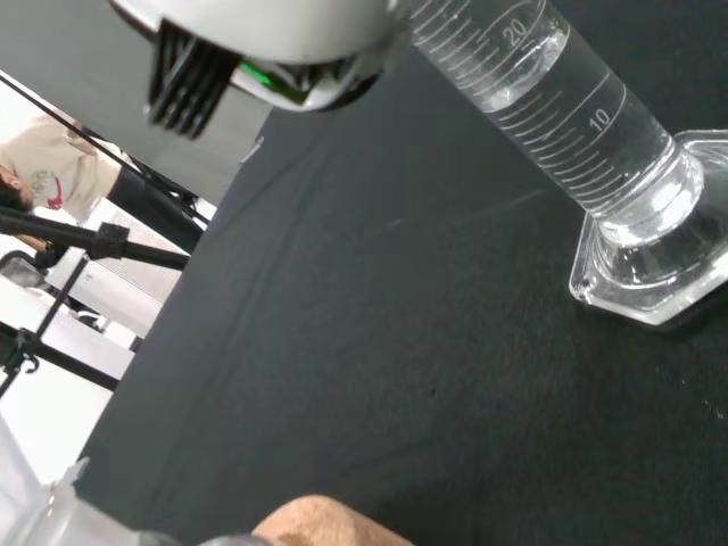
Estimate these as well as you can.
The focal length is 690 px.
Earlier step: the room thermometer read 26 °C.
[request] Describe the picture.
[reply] A clear graduated cylinder holding colorless liquid stands on a black surface, with a white device above and a person in a beige shirt in the background.
[request] Tell which is farther away: the spot at (362,457) or the spot at (146,462).
[reply] Out of the spot at (362,457) and the spot at (146,462), the one further from the camera is the spot at (146,462).
[request] Which is farther out, the spot at (32,273) or the spot at (697,148)?
[reply] From the camera's viewpoint, the farther of the spot at (32,273) and the spot at (697,148) is the spot at (32,273).
[request] Need the farther of the spot at (363,270) and the spot at (631,205) from the camera.
[reply] Ranking the spot at (363,270) and the spot at (631,205) by depth, the farther comes out as the spot at (363,270).
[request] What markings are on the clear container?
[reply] It has white graduation lines with numbers such as 10 and 20.
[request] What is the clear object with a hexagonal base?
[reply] A graduated cylinder
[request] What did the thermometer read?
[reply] 26 °C
[request] Checking: how far is the cylinder at (569,114) from my camera right now? [centimetres]
[reply] The distance between the lens and the cylinder at (569,114) is 15.6cm.
